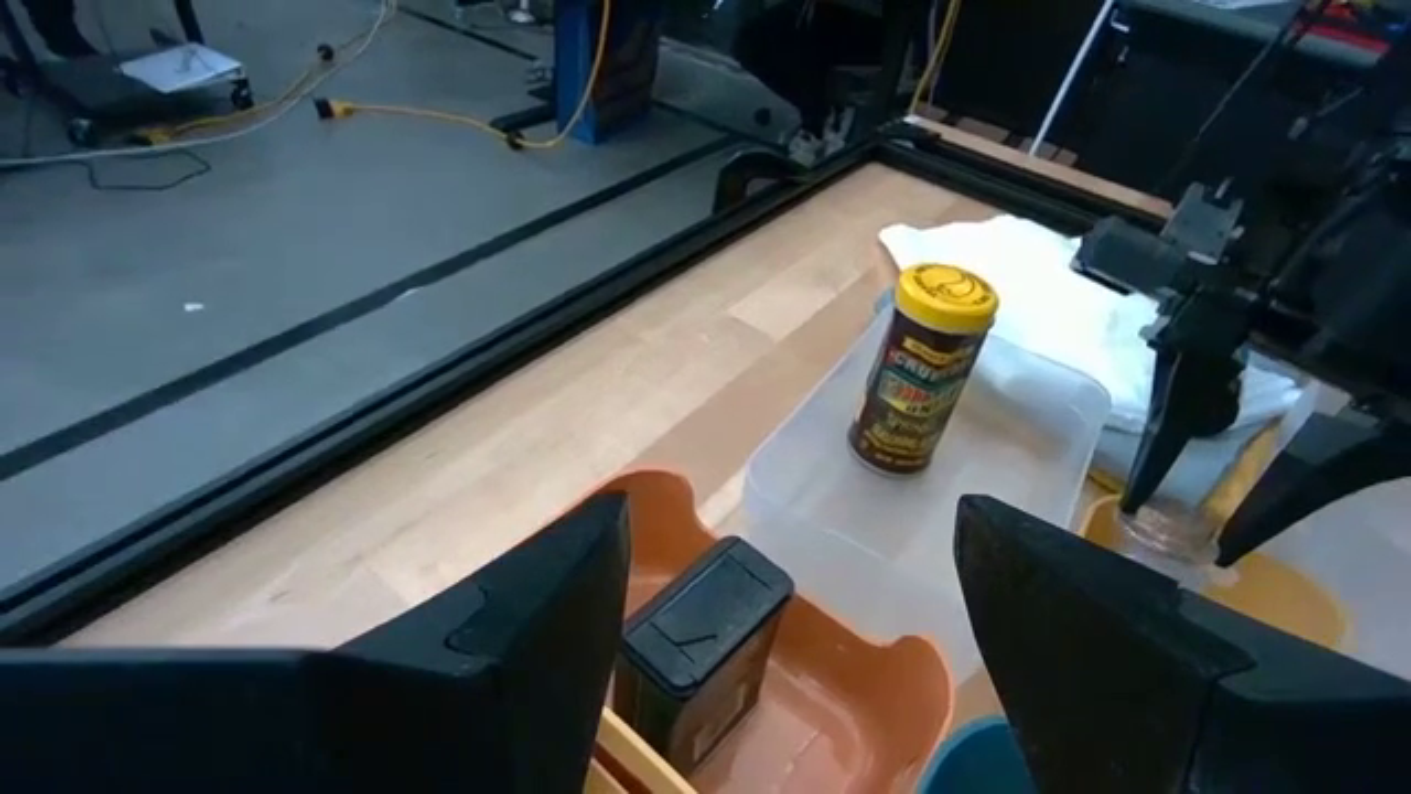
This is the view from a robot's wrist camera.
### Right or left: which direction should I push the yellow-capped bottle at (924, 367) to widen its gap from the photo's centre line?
right

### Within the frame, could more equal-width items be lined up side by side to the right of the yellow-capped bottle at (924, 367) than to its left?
no

